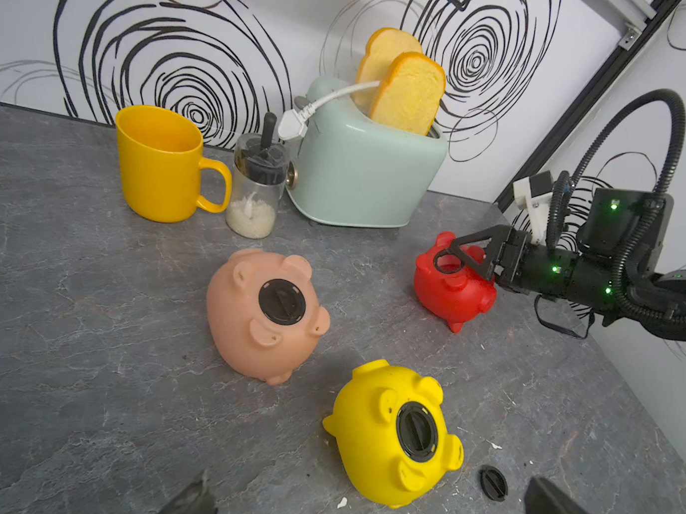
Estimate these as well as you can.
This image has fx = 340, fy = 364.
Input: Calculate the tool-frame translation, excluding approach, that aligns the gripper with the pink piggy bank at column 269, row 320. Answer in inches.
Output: 3.3 inches left, 2.2 inches down
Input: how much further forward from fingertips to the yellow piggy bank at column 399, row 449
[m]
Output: 0.127 metres
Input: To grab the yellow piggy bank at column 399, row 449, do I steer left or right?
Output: right
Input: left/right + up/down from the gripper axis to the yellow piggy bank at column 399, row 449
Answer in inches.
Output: 1.0 inches right, 5.2 inches down
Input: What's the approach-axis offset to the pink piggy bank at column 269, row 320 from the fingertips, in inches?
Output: 7.4 inches
